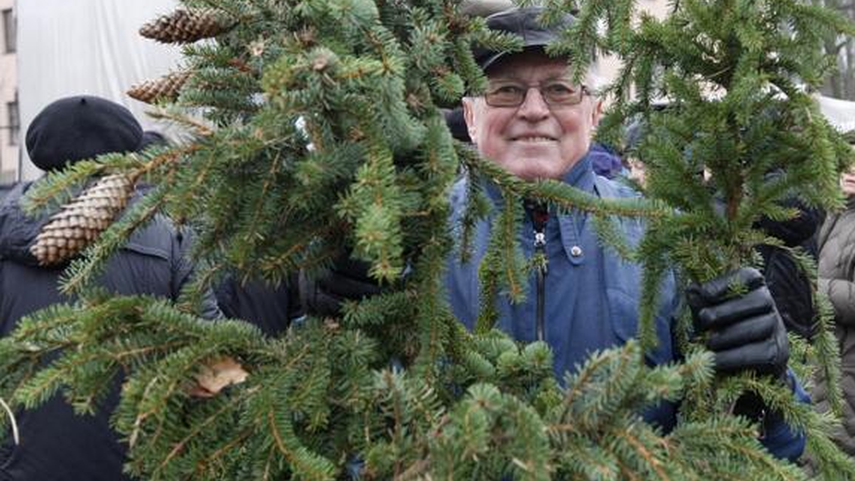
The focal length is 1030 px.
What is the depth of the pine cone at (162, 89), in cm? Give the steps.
Edge pixels: (127, 95), (190, 72)
Physical span: about 10.9 cm
Span in pixels = sqrt((190 - 127)^2 + (95 - 72)^2) = 67 px
Distance from the camera = focal length * physical span / span in pixels = 1030 * 10.9 / 67 = 167.6 cm
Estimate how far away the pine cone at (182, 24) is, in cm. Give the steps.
Edge pixels: (139, 28), (225, 28)
Physical span: about 13.9 cm
Span in pixels = 225 - 139 = 86 px
Distance from the camera = focal length * physical span / span in pixels = 1030 * 13.9 / 86 = 166.5 cm
